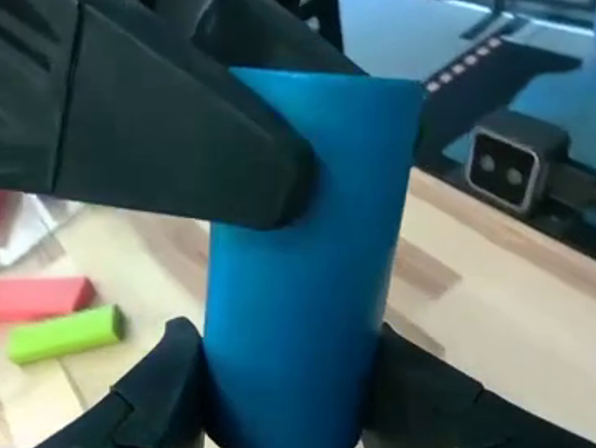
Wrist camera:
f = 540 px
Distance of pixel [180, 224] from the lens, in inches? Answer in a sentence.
In this image, the depth of pixel [180, 224] is roughly 16.1 in.
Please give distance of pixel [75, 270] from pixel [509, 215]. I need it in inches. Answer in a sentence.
distance from pixel [75, 270] to pixel [509, 215] is roughly 12.1 in
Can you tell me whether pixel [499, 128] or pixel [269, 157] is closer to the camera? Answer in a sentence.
In this photo, of pixel [499, 128] and pixel [269, 157], the one closer to the camera is pixel [269, 157].
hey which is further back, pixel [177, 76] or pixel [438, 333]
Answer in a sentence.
Between pixel [177, 76] and pixel [438, 333], the object deeper in the scene is pixel [438, 333].
